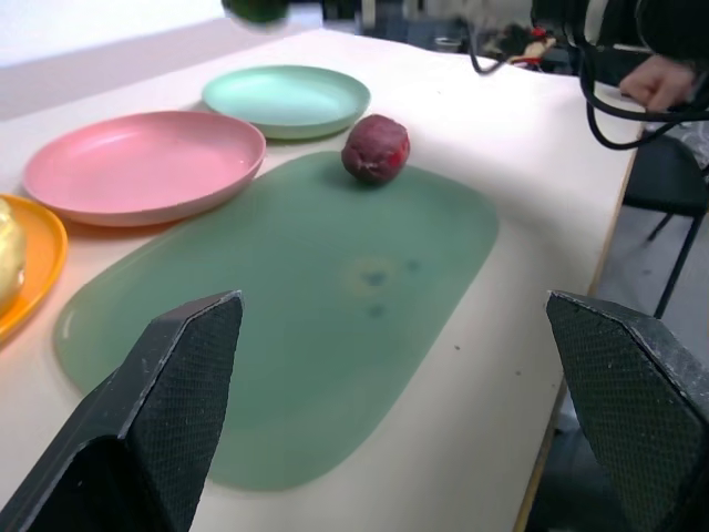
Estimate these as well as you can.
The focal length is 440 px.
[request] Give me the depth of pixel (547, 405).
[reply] About 23.1 cm.
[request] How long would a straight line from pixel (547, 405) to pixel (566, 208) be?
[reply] About 21.0 cm.
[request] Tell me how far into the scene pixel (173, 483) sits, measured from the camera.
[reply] About 6.5 cm.
